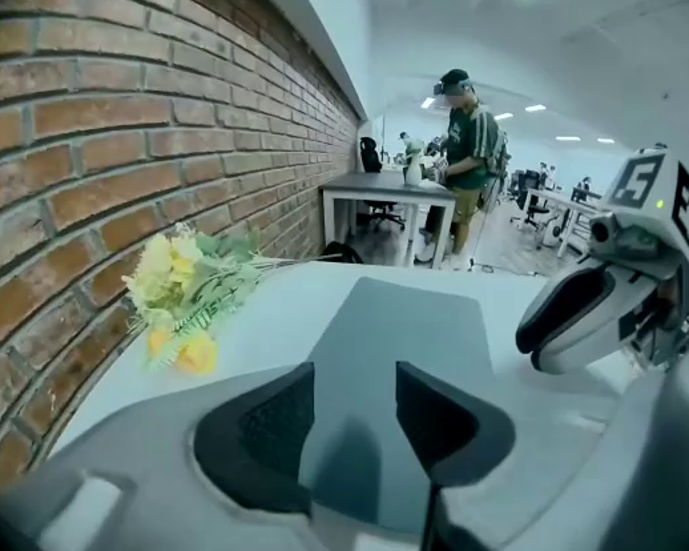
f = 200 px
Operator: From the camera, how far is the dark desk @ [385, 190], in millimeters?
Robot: 1063 mm.
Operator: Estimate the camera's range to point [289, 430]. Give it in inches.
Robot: 2.8 in.
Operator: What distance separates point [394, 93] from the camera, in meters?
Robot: 2.721 m.
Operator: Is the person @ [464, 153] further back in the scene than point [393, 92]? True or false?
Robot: False.
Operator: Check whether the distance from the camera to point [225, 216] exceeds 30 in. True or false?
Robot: False.
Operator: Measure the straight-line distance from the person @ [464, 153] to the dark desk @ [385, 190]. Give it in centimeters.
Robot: 85.6 cm.
